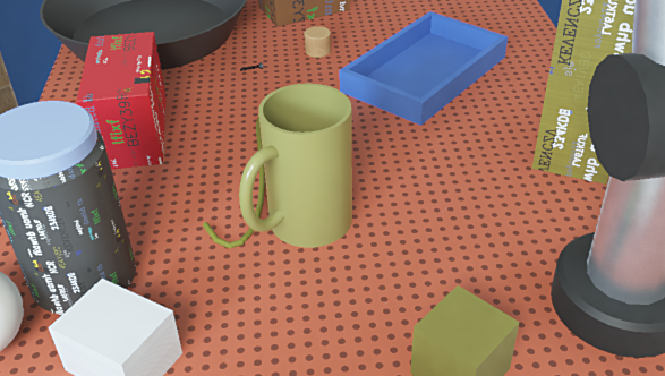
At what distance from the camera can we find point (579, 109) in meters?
0.625

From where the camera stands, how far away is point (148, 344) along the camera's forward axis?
19.24 inches

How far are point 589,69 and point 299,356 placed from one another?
0.326 metres

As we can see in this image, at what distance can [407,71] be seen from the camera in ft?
2.671

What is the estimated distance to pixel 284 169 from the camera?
0.562m

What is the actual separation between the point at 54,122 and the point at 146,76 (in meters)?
0.184

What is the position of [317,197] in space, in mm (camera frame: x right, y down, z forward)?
(-11, 7, 576)

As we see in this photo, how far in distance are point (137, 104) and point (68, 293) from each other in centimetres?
19.0

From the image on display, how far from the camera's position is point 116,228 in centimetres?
53.9

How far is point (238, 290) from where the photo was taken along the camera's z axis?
574 millimetres

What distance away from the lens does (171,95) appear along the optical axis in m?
0.792

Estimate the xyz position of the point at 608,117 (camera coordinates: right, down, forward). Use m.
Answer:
(0.168, -0.043, 0.444)

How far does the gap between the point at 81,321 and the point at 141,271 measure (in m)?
0.100

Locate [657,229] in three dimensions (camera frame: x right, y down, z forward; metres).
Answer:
(0.205, 0.026, 0.463)

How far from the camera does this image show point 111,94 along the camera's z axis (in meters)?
0.651

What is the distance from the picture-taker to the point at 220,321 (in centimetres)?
55.2
